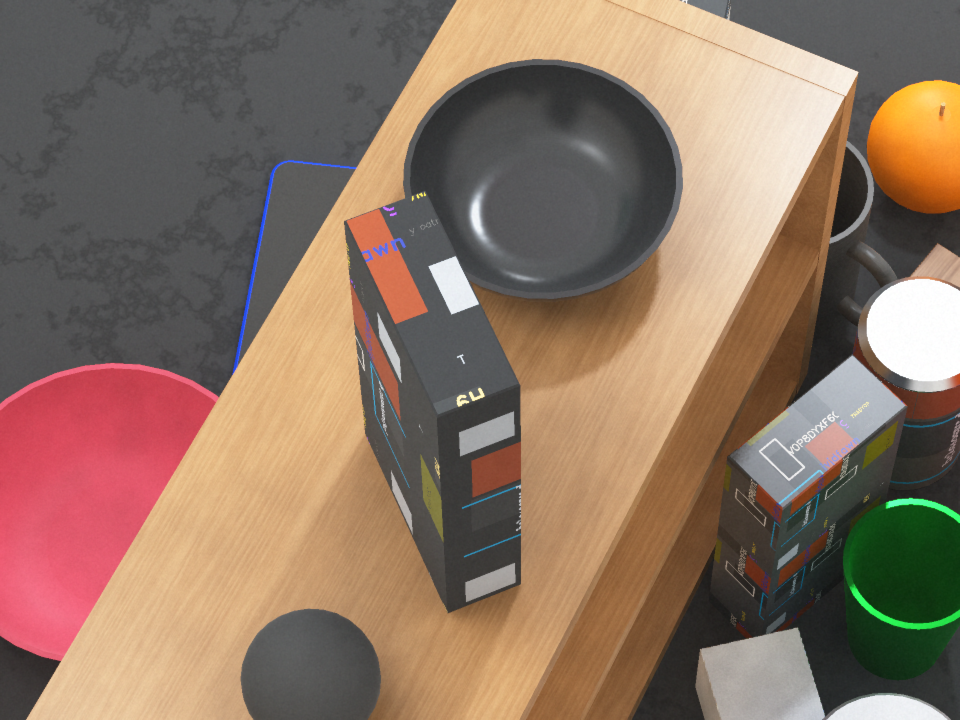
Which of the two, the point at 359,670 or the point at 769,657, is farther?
the point at 769,657

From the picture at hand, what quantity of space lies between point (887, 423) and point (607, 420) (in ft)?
0.643

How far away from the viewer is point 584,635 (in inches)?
57.98

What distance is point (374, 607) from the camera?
1327 mm

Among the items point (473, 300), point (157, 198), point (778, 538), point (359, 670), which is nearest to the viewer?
point (473, 300)

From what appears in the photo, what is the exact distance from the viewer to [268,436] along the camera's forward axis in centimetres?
136.5

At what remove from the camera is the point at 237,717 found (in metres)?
1.305

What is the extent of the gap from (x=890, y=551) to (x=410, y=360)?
0.502 metres

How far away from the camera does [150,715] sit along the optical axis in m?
1.306

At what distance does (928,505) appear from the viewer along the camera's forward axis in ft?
5.158

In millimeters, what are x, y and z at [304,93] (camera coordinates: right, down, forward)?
(-100, -151, 1799)

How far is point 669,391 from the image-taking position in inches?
54.05

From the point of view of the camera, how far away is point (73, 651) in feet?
4.329

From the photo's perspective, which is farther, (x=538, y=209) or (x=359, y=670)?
(x=538, y=209)

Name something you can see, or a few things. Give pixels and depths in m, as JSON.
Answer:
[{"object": "cup", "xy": [903, 586], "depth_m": 1.638}, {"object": "box", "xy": [437, 400], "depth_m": 1.167}]

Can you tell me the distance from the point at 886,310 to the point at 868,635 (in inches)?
6.42

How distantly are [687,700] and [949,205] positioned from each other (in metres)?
0.315

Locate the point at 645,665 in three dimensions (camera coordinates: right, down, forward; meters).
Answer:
(0.085, 0.156, 1.617)
